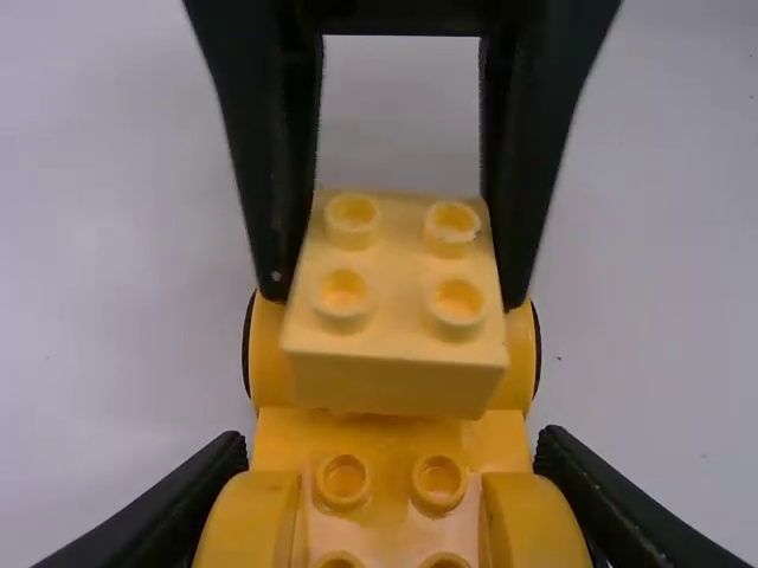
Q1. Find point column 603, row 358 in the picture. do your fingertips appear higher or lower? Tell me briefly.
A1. In the picture, the fingertips appear lower than point column 603, row 358.

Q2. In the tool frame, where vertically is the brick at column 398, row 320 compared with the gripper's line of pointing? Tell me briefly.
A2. 4 cm up.

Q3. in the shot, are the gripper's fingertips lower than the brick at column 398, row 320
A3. Yes.

